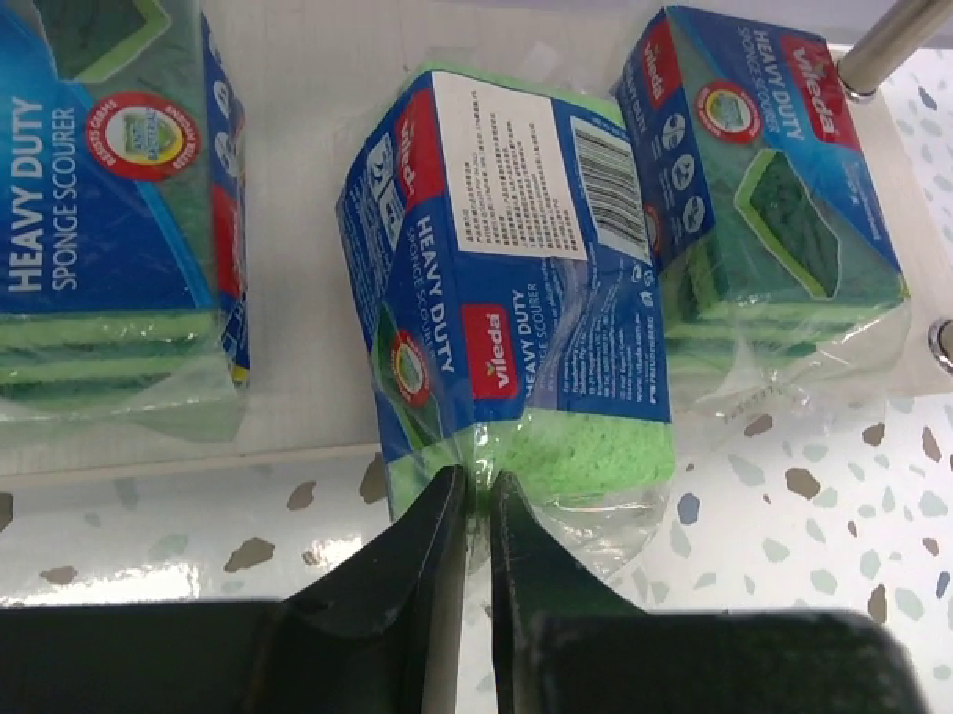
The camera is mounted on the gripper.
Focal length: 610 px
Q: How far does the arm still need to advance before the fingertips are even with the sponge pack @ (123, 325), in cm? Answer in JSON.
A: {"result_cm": 2.4}
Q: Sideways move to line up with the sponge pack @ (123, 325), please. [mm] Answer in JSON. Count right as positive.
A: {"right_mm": -83}
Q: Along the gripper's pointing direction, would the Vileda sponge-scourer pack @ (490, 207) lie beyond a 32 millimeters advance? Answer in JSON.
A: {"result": true}
